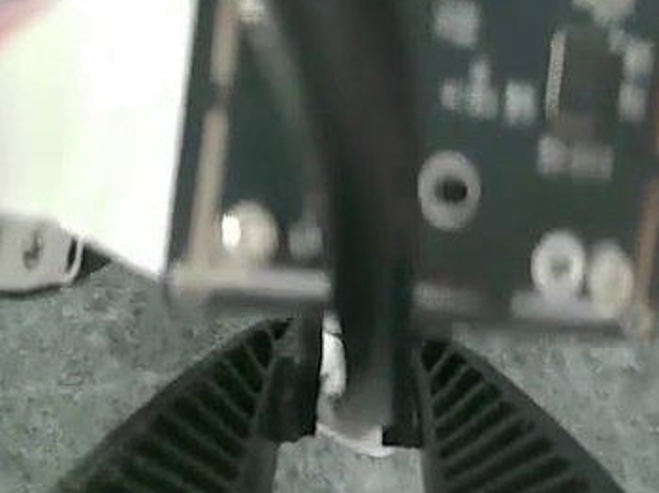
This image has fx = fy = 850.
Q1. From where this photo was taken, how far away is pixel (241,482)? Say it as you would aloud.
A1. ninety-eight millimetres

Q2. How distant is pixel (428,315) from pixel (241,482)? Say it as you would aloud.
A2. thirty-three millimetres

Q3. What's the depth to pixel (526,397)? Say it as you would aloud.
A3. one hundred seven millimetres

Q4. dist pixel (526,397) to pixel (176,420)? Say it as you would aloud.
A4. forty-three millimetres

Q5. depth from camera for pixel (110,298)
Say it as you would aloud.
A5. two hundred two millimetres

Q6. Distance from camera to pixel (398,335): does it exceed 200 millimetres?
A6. no

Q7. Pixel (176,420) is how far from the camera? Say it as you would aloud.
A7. one hundred four millimetres

